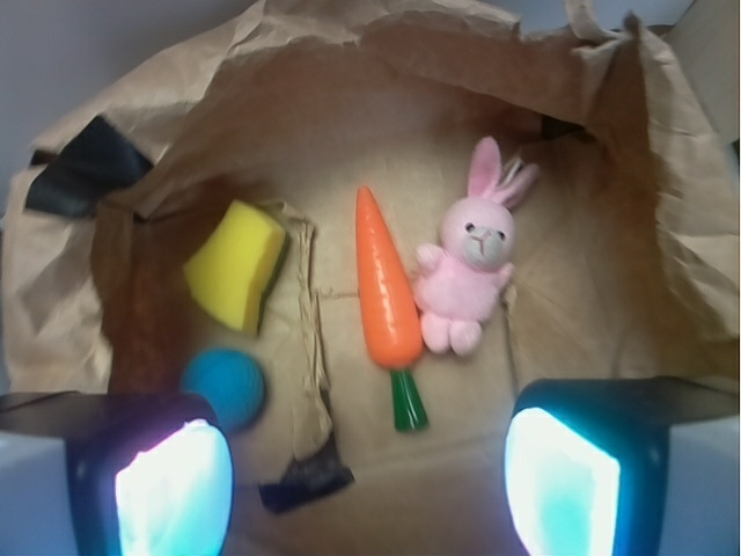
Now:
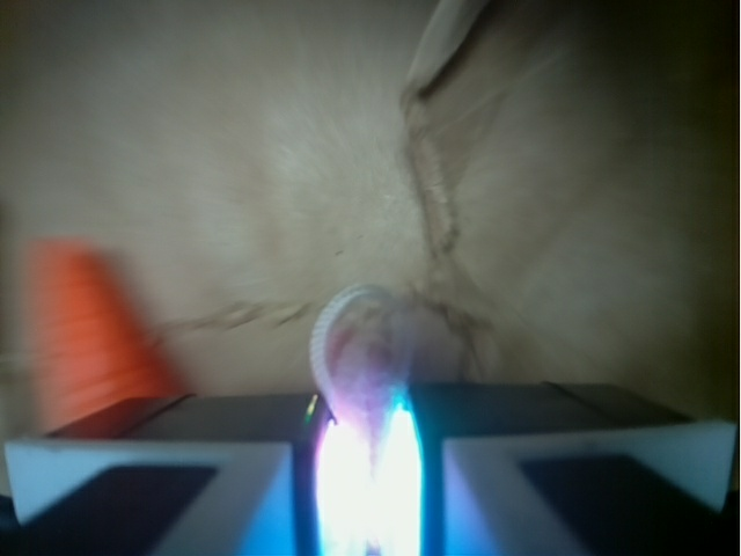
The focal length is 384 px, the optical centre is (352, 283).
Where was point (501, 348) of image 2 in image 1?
[517, 291]
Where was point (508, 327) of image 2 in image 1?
[520, 283]
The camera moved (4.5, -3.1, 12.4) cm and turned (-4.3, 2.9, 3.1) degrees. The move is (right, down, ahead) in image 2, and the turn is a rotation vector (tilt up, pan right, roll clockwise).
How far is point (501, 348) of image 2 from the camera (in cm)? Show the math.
In image 1: (517, 291)
Lens distortion: small
With the camera's turn undone = (517, 291) rotated by (4.3, -2.9, -3.1) degrees = (494, 254)
Shift in y = 254 − 348 = -94 px
Pixels from centre = 254 − 283 = -29 px
Depth = (focal length × move down − pixels from centre × move ahead) / shift = (384 × (-3.1) − (-29) × 12.4) / (-94) = (-1190.4 − (-359.6)) / (-94) = -830.8 / (-94) = 8.8 cm
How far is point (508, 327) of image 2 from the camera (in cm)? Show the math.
In image 1: (520, 283)
Lens distortion: small
With the camera's turn undone = (520, 283) rotated by (4.3, -2.9, -3.1) degrees = (497, 246)
Shift in y = 246 − 327 = -81 px
Pixels from centre = 246 − 283 = -37 px
Depth = (focal length × move down − pixels from centre × move ahead) / shift = (384 × (-3.1) − (-37) × 12.4) / (-81) = (-1190.4 − (-458.8)) / (-81) = -731.6 / (-81) = 9.0 cm
